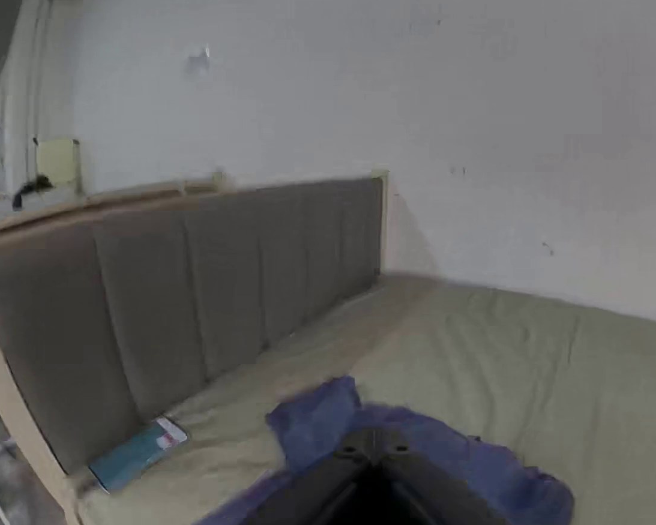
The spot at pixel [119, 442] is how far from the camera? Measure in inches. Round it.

From the lens, the spot at pixel [119, 442] is about 17 in away.

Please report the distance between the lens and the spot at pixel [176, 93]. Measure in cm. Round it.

Relative to the camera, the spot at pixel [176, 93] sits at a depth of 171 cm.

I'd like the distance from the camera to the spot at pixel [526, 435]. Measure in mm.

The camera sees the spot at pixel [526, 435] at a depth of 428 mm.

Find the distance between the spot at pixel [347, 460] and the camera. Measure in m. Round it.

In this image, the depth of the spot at pixel [347, 460] is roughly 0.08 m.

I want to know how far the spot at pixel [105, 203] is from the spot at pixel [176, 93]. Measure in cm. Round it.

The direct distance between the spot at pixel [105, 203] and the spot at pixel [176, 93] works out to 96 cm.

